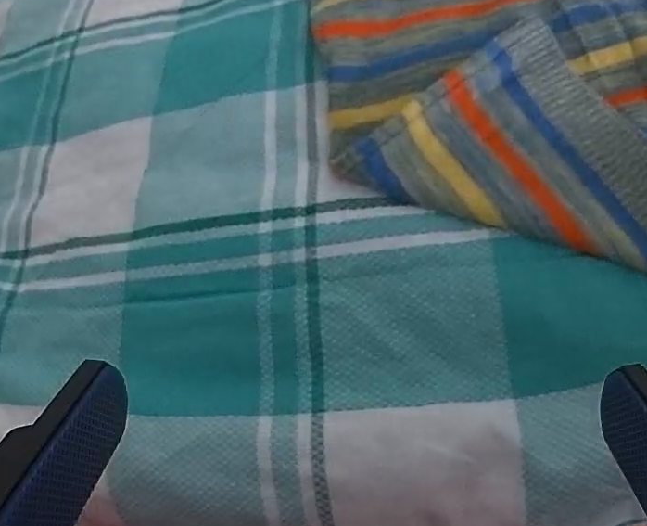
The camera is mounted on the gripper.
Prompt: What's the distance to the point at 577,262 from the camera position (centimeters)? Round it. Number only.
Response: 23

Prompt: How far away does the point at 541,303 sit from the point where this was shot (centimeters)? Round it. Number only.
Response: 23

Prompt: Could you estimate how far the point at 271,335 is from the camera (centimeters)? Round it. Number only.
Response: 25

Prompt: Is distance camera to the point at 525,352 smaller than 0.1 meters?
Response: No.

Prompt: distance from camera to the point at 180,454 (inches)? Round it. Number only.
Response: 9

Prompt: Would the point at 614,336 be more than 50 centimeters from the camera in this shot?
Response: No.

